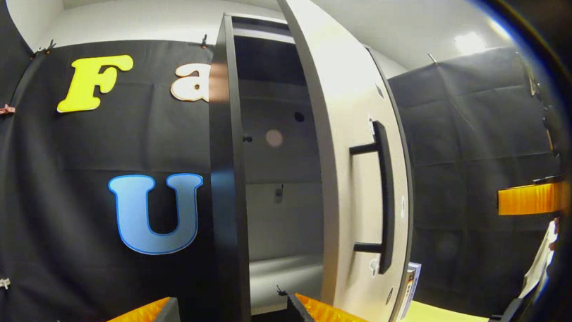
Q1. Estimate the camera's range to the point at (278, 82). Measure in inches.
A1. 28.8 inches

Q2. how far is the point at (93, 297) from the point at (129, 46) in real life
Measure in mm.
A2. 1163 millimeters

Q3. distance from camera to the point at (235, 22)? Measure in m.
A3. 0.397 meters

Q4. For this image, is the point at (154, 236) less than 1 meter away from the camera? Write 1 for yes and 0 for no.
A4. 1

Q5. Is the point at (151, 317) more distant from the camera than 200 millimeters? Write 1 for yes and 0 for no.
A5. 0

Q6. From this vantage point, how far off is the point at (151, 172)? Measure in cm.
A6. 64.5 centimeters

